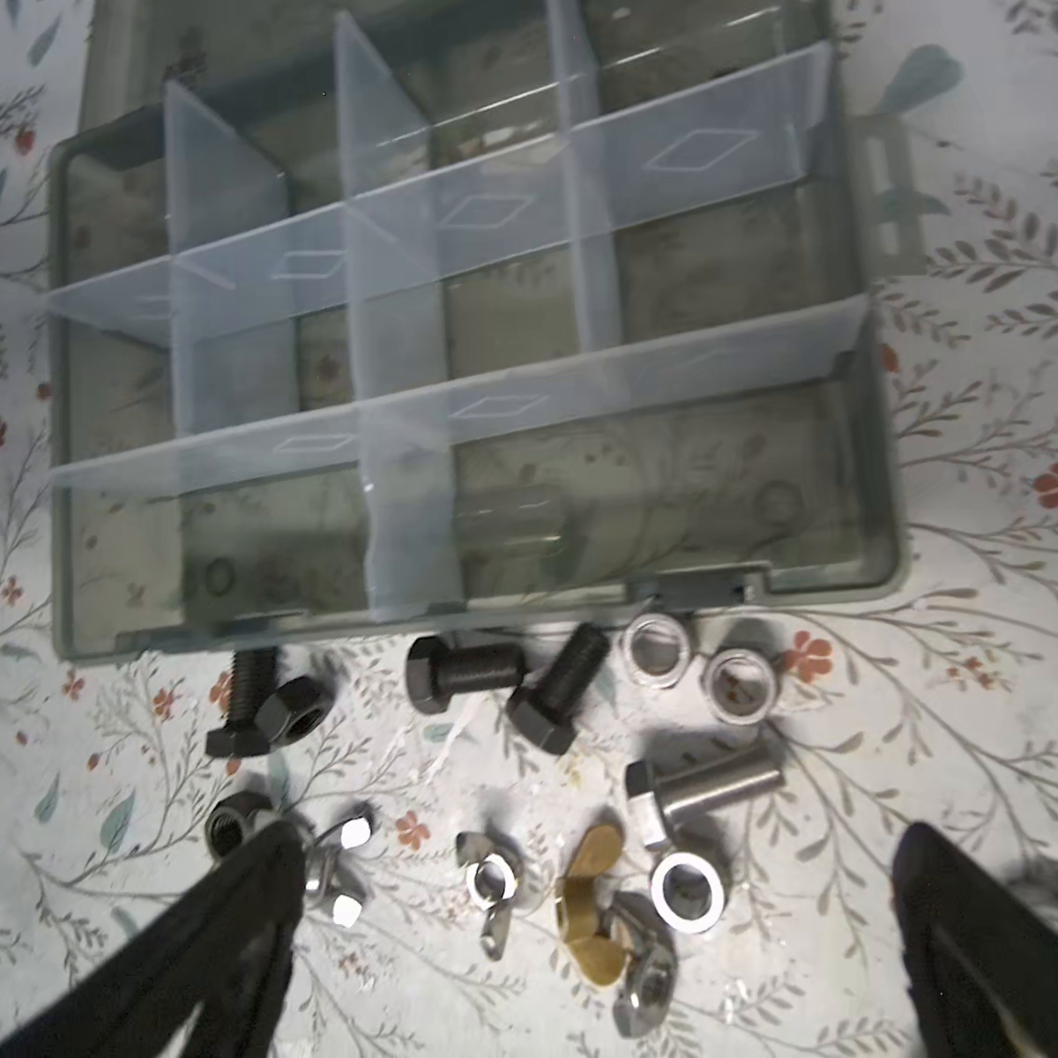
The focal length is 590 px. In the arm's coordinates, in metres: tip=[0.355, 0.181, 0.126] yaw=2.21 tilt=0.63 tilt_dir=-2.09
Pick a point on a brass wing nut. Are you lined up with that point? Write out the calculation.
Brass wing nut: at (589, 902)
Spot straight below the gripper: (688, 706)
Gap right in the picture ~ -0.033 m
Gap up in the picture ~ -0.060 m
Picture right, in the arm's axes = (cos(yaw), sin(yaw)) = (cos(2.21), sin(2.21)) = (-0.597, 0.803)
Picture up, in the arm's axes = (-sin(yaw), cos(yaw)) = (-0.803, -0.597)
Move = gap right * picture right + gap up * picture up = -0.033 * (-0.597, 0.803) + (-0.060) * (-0.803, -0.597) = (0.068, 0.009) m
New position = tip + move = (0.355, 0.181) + (0.068, 0.009) = (0.423, 0.190) m
Distance to move = sqrt(0.068**2 + 0.009**2) = 0.069 m
Lined up (within 0.02 m)? 0.069 >= 0.02, so no
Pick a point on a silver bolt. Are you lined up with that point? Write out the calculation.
Silver bolt: at (708, 787)
Spot straight below the gripper: (688, 706)
Gap right in the picture ~ 0.008 m
Gap up in the picture ~ -0.020 m
Picture right, in the arm's axes = (cos(yaw), sin(yaw)) = (cos(2.21), sin(2.21)) = (-0.597, 0.803)
Picture up, in the arm's axes = (-sin(yaw), cos(yaw)) = (-0.803, -0.597)
Move = gap right * picture right + gap up * picture up = 0.008 * (-0.597, 0.803) + (-0.020) * (-0.803, -0.597) = (0.011, 0.018) m
New position = tip + move = (0.355, 0.181) + (0.011, 0.018) = (0.366, 0.199) m
Distance to move = sqrt(0.011**2 + 0.018**2) = 0.021 m
Lined up (within 0.02 m)? 0.021 >= 0.02, so no
